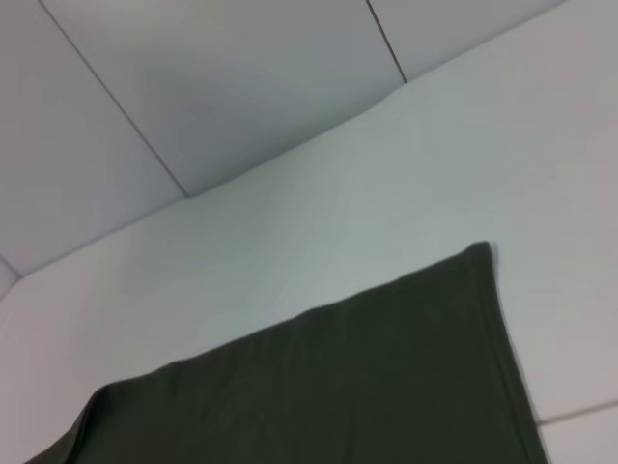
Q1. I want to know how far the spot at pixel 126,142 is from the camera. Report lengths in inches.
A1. Roughly 35.2 inches from the viewpoint.

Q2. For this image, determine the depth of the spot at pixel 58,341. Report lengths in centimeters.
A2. Estimated at 78.2 centimeters.

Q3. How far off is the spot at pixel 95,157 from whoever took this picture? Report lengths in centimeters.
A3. It's 91.3 centimeters away.

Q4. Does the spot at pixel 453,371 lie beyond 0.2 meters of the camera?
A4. Yes.

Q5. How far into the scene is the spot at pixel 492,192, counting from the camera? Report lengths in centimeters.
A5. Approximately 52.7 centimeters.

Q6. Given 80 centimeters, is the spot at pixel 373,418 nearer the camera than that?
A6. Yes.

